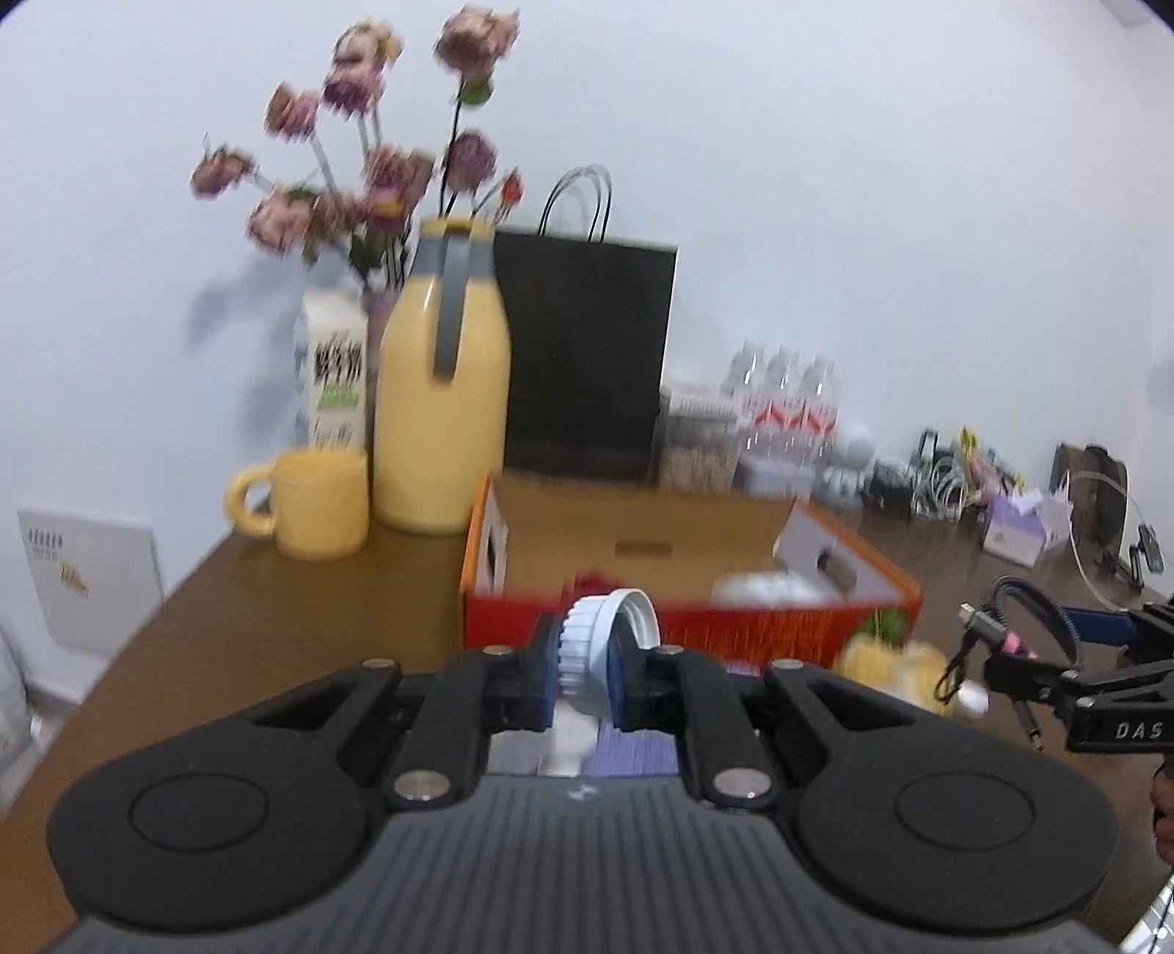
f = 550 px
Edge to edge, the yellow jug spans 131 mm.
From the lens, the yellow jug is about 501 mm away.
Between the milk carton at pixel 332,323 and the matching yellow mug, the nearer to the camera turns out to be the matching yellow mug.
